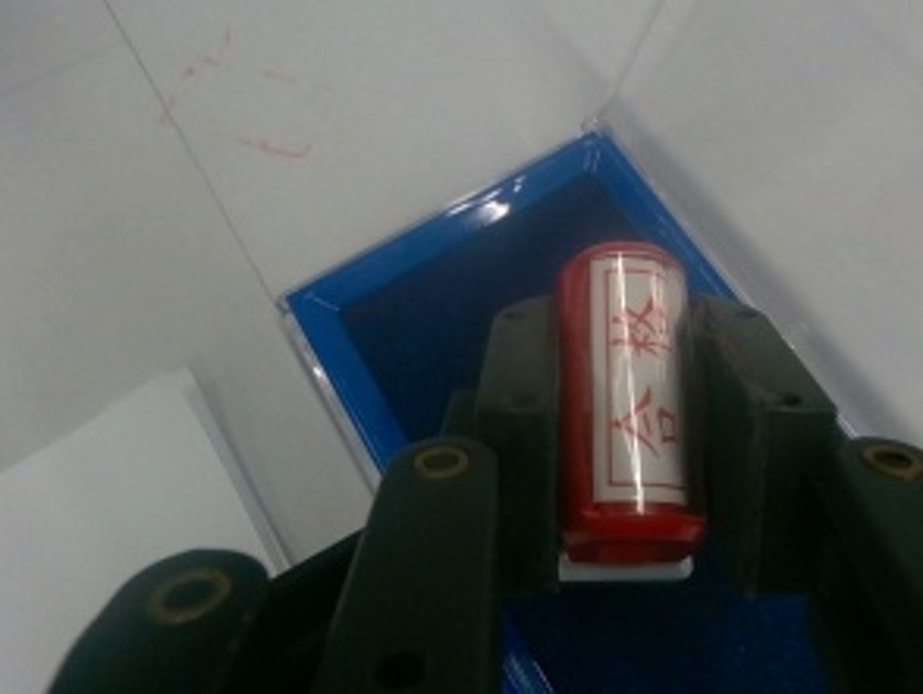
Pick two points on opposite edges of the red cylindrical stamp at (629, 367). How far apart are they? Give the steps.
Real size ≈ 4.4 cm
Edge pixels: (626, 242), (635, 563)
Size in pixels = √((635 − 626)² + (563 − 242)²) = 321 px
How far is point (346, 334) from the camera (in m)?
0.144
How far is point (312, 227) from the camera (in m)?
0.172
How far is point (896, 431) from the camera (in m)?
0.155
